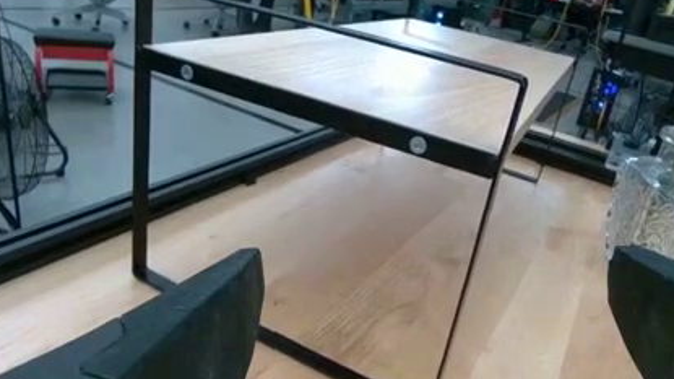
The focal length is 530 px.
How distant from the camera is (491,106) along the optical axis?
0.279 meters

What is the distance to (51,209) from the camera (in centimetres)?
187.0

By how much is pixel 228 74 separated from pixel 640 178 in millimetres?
322

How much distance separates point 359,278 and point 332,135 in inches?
10.24

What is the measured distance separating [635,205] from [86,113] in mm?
2726

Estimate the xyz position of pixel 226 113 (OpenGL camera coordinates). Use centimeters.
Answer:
(-60.1, 42.2, -293.7)

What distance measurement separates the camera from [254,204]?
460 mm

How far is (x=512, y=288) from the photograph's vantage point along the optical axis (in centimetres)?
39.2

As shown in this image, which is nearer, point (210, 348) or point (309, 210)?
point (210, 348)

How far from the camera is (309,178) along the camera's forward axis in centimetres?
52.2

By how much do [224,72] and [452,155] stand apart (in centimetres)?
12.4

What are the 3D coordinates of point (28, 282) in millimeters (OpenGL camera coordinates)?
(-185, -55, -334)

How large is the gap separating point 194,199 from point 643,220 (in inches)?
14.33

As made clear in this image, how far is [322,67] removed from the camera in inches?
12.01

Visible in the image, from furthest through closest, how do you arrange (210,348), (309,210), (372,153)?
1. (372,153)
2. (309,210)
3. (210,348)

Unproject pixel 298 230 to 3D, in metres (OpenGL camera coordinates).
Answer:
(-0.031, -0.032, -0.430)

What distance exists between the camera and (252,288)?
10.2 cm

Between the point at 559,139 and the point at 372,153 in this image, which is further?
the point at 559,139

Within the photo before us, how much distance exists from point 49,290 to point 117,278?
37 mm

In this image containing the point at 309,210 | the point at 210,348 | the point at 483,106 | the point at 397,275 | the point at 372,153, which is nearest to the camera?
the point at 210,348

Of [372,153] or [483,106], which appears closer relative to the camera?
[483,106]

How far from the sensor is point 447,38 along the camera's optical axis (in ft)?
1.706

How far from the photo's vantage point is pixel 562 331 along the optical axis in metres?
0.352
